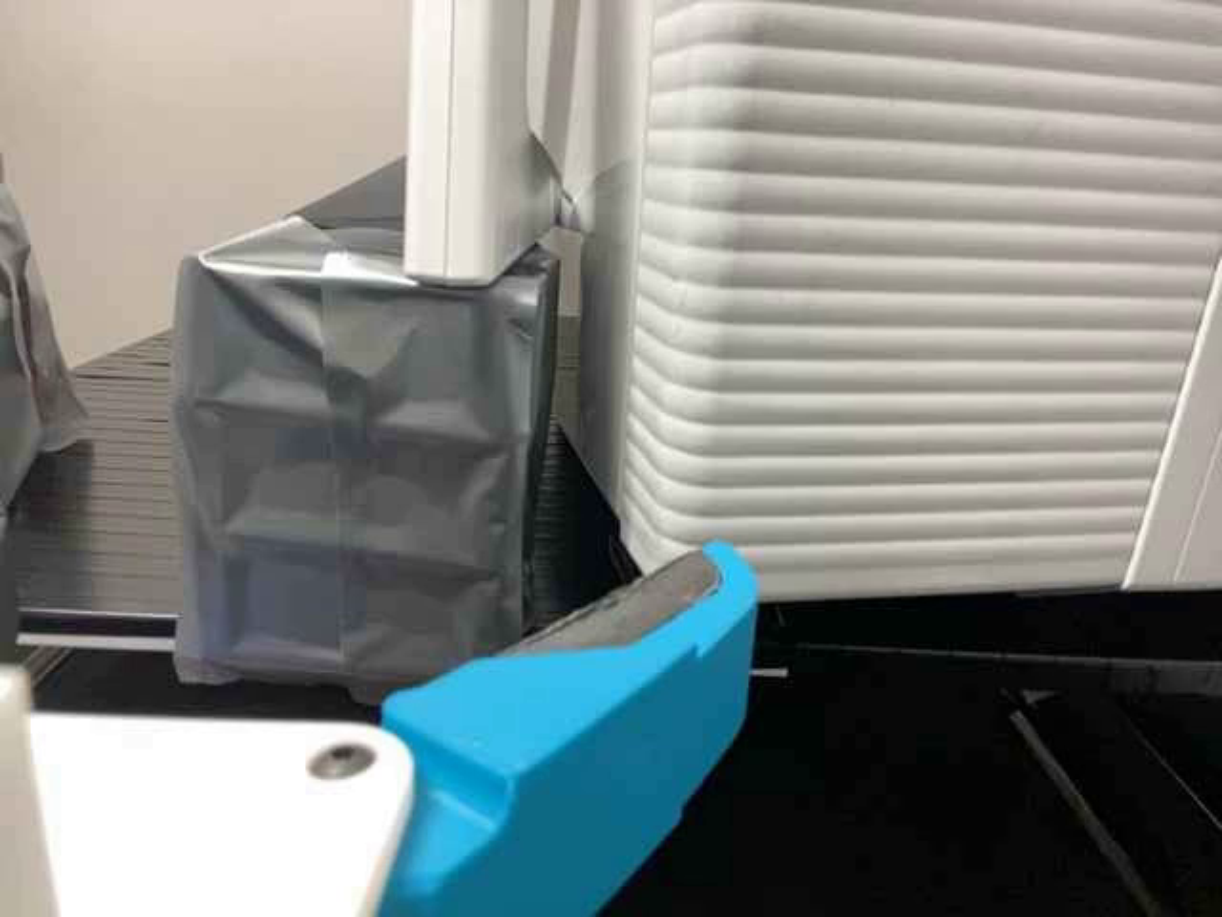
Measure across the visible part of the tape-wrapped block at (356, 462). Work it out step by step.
True span ≈ 12.5 cm
Edge pixels: (343, 682), (372, 222)
Span in the image = √((372 - 343)² + (682 - 222)²) = 461 px
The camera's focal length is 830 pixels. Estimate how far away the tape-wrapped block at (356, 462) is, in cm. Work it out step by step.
Depth = focal length · true span / span in the image = 830 · 12.5 / 461 = 22.5 cm
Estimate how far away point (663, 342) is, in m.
0.19
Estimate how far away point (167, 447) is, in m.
0.39
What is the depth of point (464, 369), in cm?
19.9
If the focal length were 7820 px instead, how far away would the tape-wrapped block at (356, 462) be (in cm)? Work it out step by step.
Depth = focal length · true span / span in the image = 7820 · 12.5 / 461 = 212.0 cm
